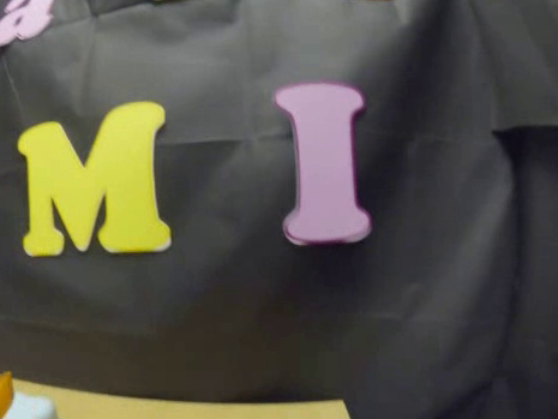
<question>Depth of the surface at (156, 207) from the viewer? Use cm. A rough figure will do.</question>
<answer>Approximately 73 centimeters.</answer>
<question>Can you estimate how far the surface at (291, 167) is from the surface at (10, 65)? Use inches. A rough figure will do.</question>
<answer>Straight line: 28 inches.</answer>
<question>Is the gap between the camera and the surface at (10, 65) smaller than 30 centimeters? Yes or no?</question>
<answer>no</answer>
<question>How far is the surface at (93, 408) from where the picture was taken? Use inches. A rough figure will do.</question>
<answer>27 inches or so.</answer>
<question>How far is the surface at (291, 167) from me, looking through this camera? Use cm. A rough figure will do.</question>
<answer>Roughly 71 centimeters from the viewpoint.</answer>
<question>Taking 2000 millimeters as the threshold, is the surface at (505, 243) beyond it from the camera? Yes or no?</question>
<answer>no</answer>
